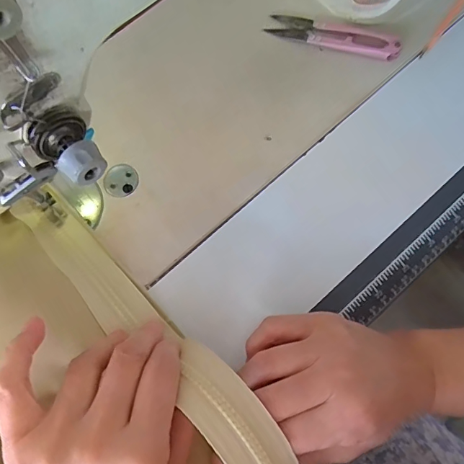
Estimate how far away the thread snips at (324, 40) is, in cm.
34.4
